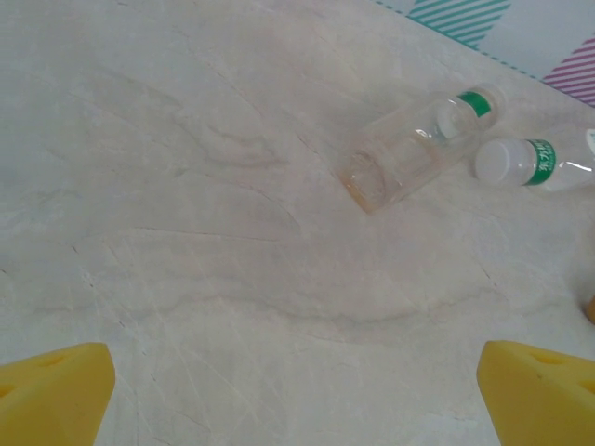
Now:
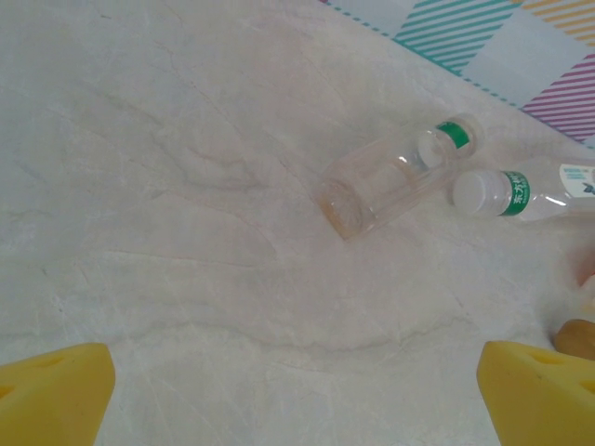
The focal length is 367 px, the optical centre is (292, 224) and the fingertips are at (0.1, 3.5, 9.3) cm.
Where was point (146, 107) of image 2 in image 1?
[165, 89]
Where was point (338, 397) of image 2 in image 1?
[368, 367]
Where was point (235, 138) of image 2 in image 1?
[254, 117]
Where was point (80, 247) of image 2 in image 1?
[107, 225]
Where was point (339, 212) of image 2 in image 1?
[361, 185]
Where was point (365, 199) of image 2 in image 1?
[388, 169]
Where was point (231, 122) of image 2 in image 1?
[249, 101]
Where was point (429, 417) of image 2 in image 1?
[460, 387]
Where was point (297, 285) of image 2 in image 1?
[322, 258]
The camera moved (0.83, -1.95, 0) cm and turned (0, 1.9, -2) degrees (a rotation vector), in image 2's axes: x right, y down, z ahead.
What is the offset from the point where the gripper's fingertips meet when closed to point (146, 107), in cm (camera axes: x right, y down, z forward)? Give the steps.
Match in image 1: (165, 89)
Lens distortion: small
Corrected for the turn = (165, 89) rotated by (0, -1.9, 2) degrees = (156, 83)
Parallax in y = 83 - 107 = -24 px
Pixels from centre = 83 - 224 = -141 px
Depth = (focal length × move down - pixels from centre × move ahead) / parallax = (367 × (-1.95) - (-141) × 0) / (-24) = (-715.65 - 0) / (-24) = -715.65 / (-24) = 29.8 cm
Right of the camera ≈ -12.0 cm
Down from the camera ≈ -9.6 cm
From the fingertips = (right, down, depth) - fingertips = (-12.0, -9.6, 29.8) - (0.1, 3.5, 9.3) = (-12.1, -13.1, 20.5) cm
Between the fingers? no
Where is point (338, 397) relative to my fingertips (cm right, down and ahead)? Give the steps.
Match in image 1: (368, 367)
Lens distortion: small
Corrected for the turn = (368, 367) rotated by (0, -1.9, 2) degrees = (350, 368)
Parallax in y = 368 - 397 = -29 px
Pixels from centre = 368 - 224 = 144 px
Depth = (focal length × move down - pixels from centre × move ahead) / parallax = (367 × (-1.95) - 144 × 0) / (-29) = (-715.65 - 0) / (-29) = -715.65 / (-29) = 24.7 cm
Right of the camera ≈ 3.2 cm
Down from the camera ≈ 11.8 cm
From the fingertips = (right, down, depth) - fingertips = (3.2, 11.8, 24.7) - (0.1, 3.5, 9.3) = (3.1, 8.3, 15.4) cm
Between the fingers? no
